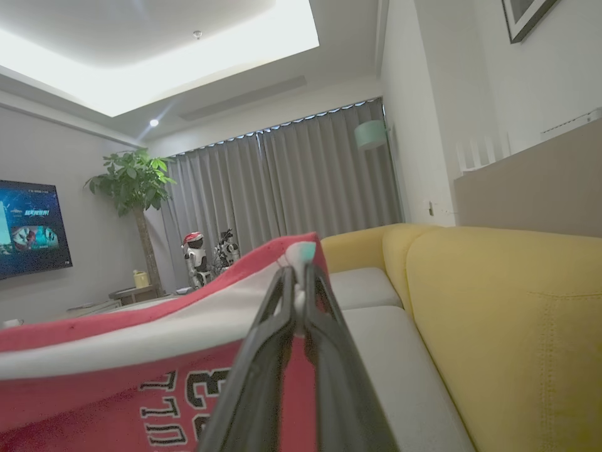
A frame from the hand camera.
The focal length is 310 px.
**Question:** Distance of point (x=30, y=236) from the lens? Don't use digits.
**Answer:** Two hundred thirty-two centimetres.

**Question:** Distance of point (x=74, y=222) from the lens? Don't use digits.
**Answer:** Two hundred eighty-two centimetres.

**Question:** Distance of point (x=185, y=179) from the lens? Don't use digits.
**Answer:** Four hundred nine centimetres.

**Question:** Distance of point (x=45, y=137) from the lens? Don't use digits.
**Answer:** Two hundred seventy-nine centimetres.

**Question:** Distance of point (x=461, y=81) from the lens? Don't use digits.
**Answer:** One hundred sixty-two centimetres.

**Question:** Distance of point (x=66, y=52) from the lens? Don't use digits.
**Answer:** Two hundred fifty-nine centimetres.

